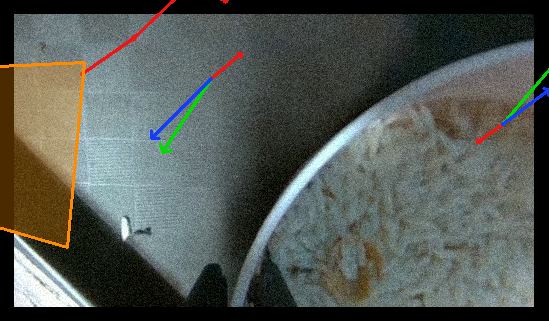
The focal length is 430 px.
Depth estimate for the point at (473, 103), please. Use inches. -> About 4.0 in.
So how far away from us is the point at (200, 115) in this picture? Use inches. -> About 4.3 in.
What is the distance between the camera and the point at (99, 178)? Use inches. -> About 4.4 in.
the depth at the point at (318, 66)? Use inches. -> About 4.3 in.
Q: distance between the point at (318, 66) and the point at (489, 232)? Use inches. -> About 2.2 in.
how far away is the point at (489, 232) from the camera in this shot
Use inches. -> About 4.2 in.
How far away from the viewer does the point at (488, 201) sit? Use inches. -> About 4.1 in.
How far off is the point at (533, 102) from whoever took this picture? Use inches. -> About 4.0 in.
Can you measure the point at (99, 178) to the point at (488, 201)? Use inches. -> About 3.8 in.
